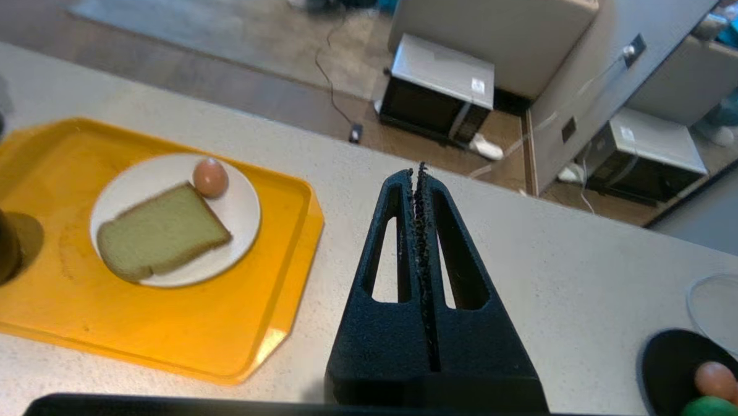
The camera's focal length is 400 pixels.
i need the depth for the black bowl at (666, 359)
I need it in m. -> Roughly 0.584 metres
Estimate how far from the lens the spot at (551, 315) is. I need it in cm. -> Roughly 59.3 centimetres
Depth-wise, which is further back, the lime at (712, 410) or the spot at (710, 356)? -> The spot at (710, 356)
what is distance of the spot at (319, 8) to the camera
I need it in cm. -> Roughly 241.7 centimetres
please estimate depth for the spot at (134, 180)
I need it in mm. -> Roughly 541 millimetres
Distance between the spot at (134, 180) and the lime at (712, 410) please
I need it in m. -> Roughly 0.803 metres
